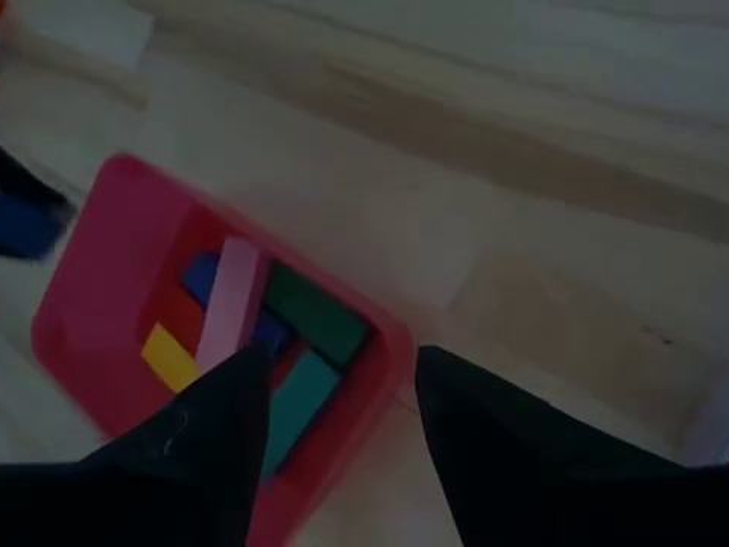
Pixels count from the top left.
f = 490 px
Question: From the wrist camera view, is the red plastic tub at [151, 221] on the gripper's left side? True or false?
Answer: True

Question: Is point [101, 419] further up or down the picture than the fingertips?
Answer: Down

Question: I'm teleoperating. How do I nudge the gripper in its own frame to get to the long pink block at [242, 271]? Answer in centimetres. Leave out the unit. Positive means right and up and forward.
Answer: (-4.4, -3.6, 15.8)

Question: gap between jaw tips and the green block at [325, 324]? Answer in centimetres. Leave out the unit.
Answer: 14.7

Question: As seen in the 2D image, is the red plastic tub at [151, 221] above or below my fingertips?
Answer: Above

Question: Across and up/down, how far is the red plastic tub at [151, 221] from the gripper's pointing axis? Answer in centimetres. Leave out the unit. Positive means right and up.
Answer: (-11.0, -2.3)

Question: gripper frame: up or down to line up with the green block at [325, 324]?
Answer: down

